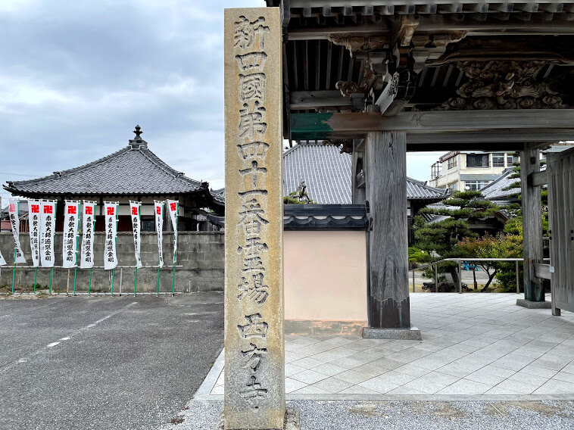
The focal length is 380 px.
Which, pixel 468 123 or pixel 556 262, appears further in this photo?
pixel 556 262

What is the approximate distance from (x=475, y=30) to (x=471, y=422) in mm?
4210

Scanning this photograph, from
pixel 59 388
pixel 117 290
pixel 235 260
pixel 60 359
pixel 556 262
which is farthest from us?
pixel 117 290

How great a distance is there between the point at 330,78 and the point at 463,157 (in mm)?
43547

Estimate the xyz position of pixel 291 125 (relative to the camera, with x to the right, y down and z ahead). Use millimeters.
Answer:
(78, -1417, 6051)

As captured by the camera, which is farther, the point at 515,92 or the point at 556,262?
the point at 556,262

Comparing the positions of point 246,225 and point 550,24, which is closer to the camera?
point 246,225

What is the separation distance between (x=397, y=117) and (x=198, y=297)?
8492 millimetres

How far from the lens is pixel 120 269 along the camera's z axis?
1311 centimetres

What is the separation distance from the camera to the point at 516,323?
22.3ft

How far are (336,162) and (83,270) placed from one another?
1619 centimetres

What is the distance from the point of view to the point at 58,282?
12977 millimetres

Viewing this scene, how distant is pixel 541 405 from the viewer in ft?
11.6

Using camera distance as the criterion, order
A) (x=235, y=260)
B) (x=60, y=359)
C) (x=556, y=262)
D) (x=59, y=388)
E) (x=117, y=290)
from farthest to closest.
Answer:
1. (x=117, y=290)
2. (x=556, y=262)
3. (x=60, y=359)
4. (x=59, y=388)
5. (x=235, y=260)

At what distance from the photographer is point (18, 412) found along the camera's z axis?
12.1ft

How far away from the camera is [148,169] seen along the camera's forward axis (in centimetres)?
1794

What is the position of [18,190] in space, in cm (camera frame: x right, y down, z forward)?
(-1048, -96, 1495)

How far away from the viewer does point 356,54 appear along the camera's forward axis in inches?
202

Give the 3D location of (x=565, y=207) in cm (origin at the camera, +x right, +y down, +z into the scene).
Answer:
(507, -13, 698)

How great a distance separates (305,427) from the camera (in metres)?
3.18

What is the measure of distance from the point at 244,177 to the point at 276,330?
122 cm

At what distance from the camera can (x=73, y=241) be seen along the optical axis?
12.7m

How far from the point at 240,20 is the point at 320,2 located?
1393 millimetres
